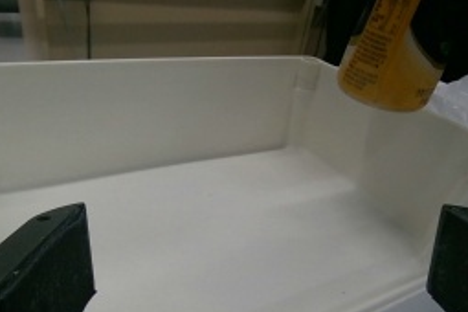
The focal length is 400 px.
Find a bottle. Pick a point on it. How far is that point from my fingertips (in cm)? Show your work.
Where the fingertips would meet: pixel (256, 239), depth ≈ 11.2 cm
Bottle: pixel (391, 68), depth ≈ 23.0 cm
Ahead = object depth - fingertip depth = 23.0 - 11.2 = 11.8 cm
Right of the fingertips ≈ 9.0 cm
Down from the fingertips ≈ -9.2 cm
Total distance = sqrt(ahead^2 + right^2 + down^2) = sqrt(11.8^2 + 9.0^2 + (-9.2)^2) = 17.5 cm
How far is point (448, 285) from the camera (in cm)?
9.3
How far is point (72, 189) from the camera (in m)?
0.28
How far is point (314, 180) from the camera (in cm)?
33.3
